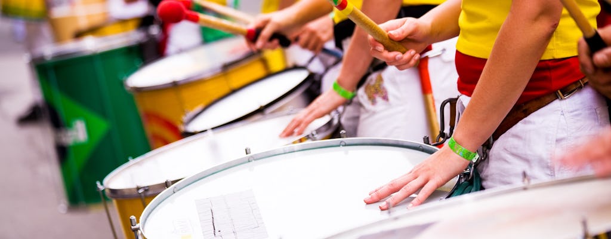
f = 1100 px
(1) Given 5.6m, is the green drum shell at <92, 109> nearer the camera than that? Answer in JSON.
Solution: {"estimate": true}
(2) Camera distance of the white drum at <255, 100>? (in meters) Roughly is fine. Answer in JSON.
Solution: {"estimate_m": 2.57}
